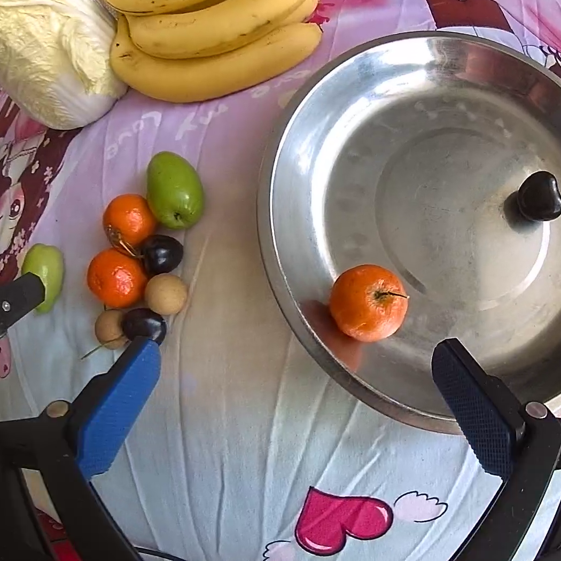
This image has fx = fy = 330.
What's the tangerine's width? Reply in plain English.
The span of the tangerine from edge to edge is 3.7 cm.
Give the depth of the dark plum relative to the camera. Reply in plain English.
The estimated depth of the dark plum from the camera is 14.8 cm.
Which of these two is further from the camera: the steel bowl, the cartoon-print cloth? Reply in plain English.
When the steel bowl and the cartoon-print cloth are compared by camera distance, the farther is the steel bowl.
